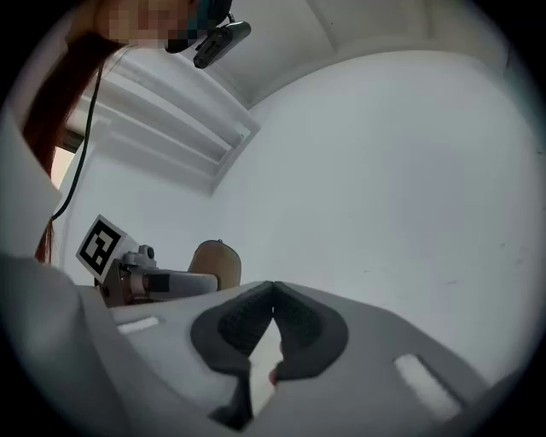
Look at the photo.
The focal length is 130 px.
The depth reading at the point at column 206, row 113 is 70.0 centimetres.
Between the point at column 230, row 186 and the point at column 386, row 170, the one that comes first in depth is the point at column 386, row 170.
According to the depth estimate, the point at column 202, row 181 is 100.5 centimetres from the camera.
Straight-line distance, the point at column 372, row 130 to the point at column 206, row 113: 101.6 centimetres.
